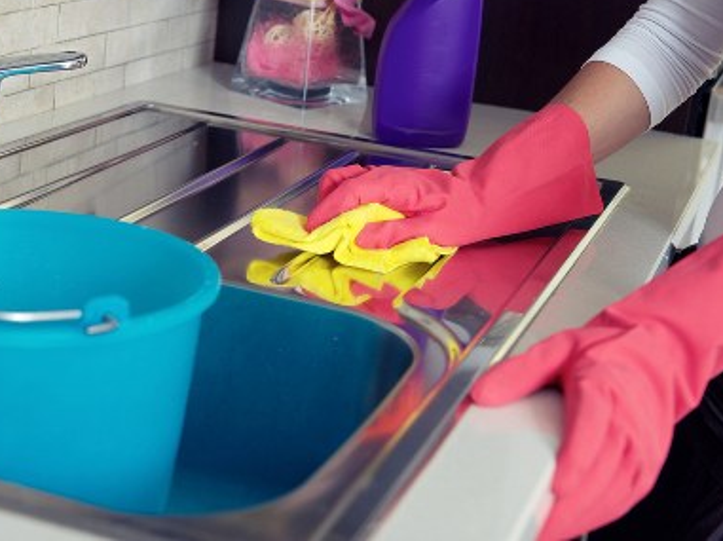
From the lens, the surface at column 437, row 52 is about 224cm away.
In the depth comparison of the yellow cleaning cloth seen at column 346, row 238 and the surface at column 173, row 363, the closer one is the surface at column 173, row 363.
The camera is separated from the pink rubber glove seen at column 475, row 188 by 196cm.
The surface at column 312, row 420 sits 178cm from the camera.
